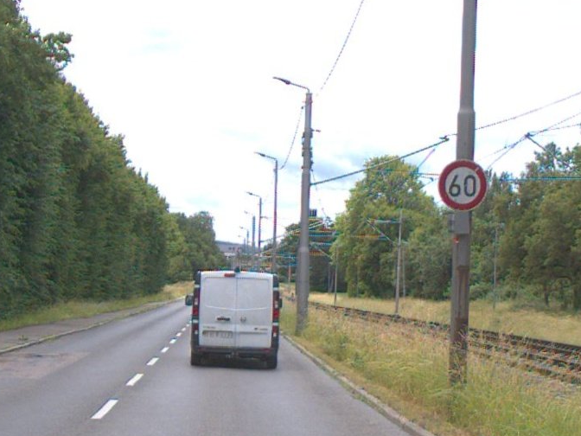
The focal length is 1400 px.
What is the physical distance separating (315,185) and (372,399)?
32.0 metres

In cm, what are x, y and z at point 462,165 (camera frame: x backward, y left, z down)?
(-1690, -208, -60)

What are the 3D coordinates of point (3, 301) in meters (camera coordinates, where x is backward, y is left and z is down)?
(-48.48, 10.03, 2.78)

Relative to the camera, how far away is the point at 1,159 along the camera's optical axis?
46874 mm

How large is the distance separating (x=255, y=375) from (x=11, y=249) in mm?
27109

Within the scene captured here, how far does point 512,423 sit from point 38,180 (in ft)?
143

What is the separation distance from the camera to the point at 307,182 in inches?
2048

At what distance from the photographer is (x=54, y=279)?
234 feet

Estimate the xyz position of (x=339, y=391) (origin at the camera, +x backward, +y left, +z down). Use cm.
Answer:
(-2303, -81, 273)

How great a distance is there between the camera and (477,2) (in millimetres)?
16978

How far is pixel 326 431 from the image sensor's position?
52.5ft

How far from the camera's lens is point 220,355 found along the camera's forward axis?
92.5 ft

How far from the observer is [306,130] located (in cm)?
5209

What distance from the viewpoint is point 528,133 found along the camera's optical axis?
2070 inches

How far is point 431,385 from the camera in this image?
61.4 feet

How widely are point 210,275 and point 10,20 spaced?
21998 millimetres
